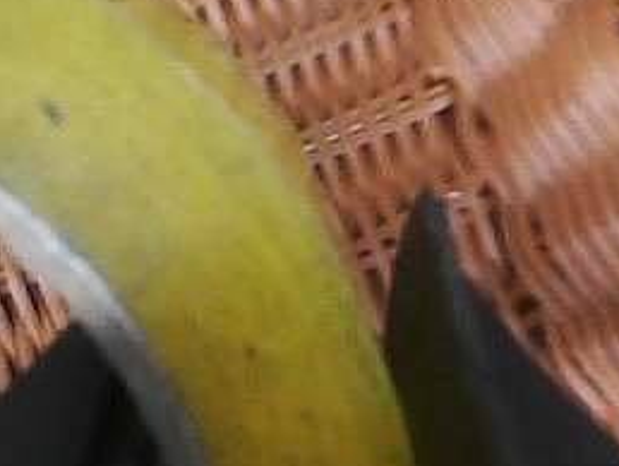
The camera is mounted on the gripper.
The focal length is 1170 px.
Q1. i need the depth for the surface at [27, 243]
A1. About 8.2 centimeters

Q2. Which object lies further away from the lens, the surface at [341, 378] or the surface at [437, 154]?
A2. The surface at [437, 154]

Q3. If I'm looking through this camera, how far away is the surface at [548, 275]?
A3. About 21.4 centimeters

